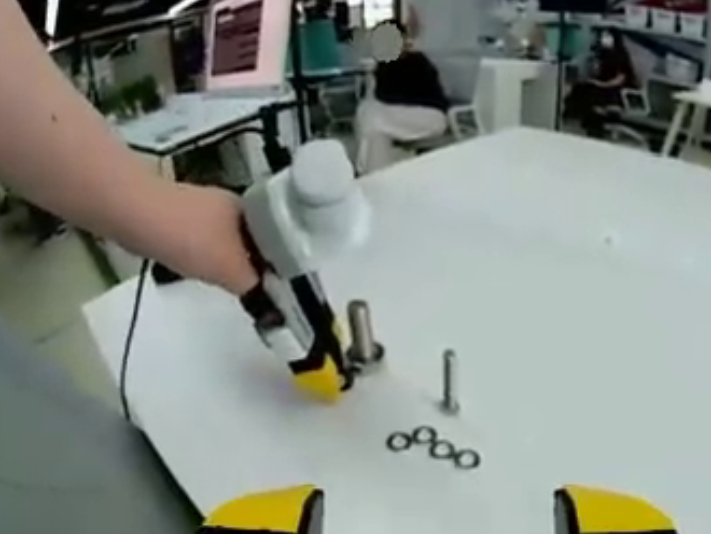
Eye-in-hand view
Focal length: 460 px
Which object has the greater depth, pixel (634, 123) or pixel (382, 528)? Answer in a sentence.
Of the pair pixel (634, 123) and pixel (382, 528), the one farther out is pixel (634, 123).
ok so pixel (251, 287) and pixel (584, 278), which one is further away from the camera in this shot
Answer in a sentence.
Of the two, pixel (251, 287) and pixel (584, 278), the farther is pixel (584, 278).
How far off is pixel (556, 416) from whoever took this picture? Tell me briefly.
The range from the camera to pixel (556, 416) is 314 millimeters.
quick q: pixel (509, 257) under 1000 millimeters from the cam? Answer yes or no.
Yes.
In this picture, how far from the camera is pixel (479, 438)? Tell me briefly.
The image puts pixel (479, 438) at a depth of 311 millimeters.
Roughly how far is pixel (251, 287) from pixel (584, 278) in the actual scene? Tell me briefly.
Between pixel (251, 287) and pixel (584, 278), the distance is 382 millimeters.
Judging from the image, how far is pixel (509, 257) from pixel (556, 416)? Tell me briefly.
The Euclidean distance from pixel (509, 257) to pixel (556, 416) measures 266 millimeters.
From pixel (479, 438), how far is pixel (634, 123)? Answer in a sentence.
The vector from pixel (479, 438) to pixel (634, 123) has a length of 4181 millimeters.
